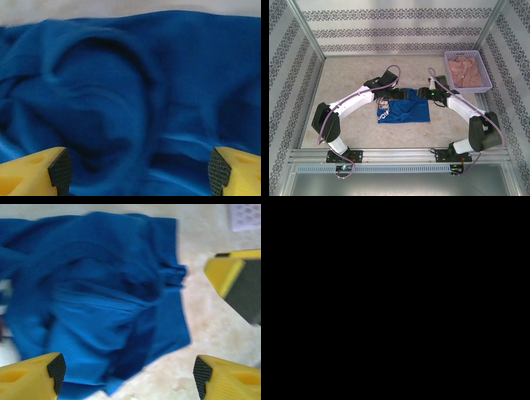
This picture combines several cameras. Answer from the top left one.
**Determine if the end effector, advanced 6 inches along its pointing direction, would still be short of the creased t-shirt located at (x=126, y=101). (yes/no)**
No

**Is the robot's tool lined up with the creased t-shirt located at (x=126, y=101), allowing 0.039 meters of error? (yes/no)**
Yes

